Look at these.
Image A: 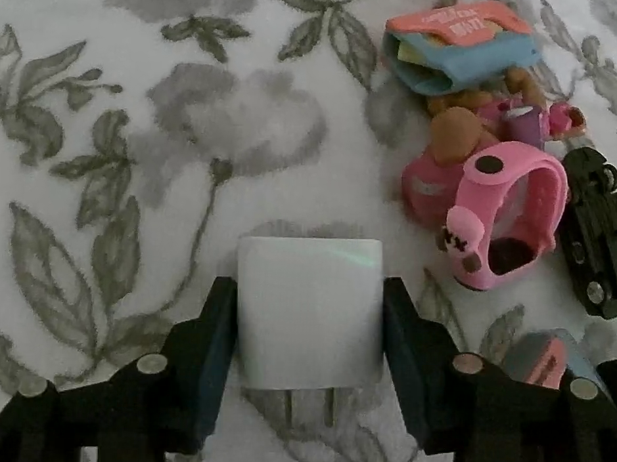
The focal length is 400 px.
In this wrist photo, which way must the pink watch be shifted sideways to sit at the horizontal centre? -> Left.
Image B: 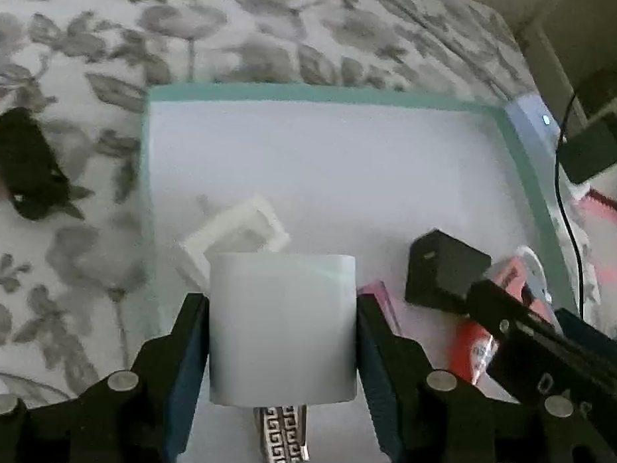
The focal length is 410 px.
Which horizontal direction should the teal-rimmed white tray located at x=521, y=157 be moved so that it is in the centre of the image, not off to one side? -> Left.
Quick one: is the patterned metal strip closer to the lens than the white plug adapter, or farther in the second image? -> Farther.
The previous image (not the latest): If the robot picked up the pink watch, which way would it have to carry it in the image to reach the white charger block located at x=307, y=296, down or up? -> Down.
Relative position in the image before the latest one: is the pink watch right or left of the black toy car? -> Left.
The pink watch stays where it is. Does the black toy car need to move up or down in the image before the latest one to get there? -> Up.
